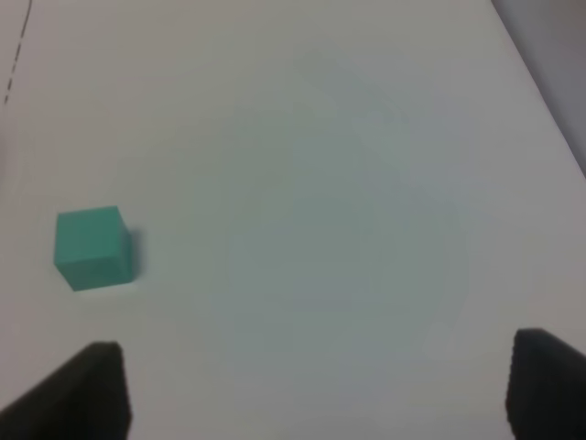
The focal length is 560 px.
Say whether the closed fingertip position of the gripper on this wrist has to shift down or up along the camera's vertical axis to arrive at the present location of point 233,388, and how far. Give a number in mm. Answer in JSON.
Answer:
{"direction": "down", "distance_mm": 78}

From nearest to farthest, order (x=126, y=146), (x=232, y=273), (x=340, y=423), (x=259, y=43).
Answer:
(x=340, y=423)
(x=232, y=273)
(x=126, y=146)
(x=259, y=43)

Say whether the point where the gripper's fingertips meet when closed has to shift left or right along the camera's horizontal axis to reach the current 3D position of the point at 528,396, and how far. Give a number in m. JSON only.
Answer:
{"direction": "right", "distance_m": 0.042}

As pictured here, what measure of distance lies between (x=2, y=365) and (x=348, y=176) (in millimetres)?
288

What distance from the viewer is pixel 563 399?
95mm

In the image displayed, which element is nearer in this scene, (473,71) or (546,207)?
(546,207)

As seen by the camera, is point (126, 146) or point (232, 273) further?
point (126, 146)

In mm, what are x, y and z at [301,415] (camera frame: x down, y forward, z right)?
(122, 352, 4)

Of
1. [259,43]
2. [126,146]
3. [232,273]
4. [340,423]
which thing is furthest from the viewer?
[259,43]

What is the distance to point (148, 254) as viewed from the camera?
0.420 m

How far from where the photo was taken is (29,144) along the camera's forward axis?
48.3 cm

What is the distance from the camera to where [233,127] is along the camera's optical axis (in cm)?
50.0

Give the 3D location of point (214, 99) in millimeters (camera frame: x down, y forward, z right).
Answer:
(-113, 522, -75)

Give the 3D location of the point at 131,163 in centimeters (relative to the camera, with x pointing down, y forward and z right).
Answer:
(-4.8, 47.2, -13.8)

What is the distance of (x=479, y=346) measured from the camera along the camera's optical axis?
38.2 cm

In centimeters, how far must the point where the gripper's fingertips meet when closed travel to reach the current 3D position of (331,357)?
26.3

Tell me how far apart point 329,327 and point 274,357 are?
0.043 meters

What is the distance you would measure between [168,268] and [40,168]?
0.152 metres

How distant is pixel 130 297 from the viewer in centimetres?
39.8

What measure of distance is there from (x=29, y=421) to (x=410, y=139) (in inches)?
17.55

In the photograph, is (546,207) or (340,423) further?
(546,207)

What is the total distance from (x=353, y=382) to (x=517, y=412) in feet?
0.857

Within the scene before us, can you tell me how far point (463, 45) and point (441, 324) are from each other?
0.323 m

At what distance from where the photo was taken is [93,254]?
0.374 metres

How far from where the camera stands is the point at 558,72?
0.543m

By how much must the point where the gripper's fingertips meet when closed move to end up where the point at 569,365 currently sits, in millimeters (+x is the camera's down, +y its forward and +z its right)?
(-5, -22, 45)

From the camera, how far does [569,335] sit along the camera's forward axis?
387 mm
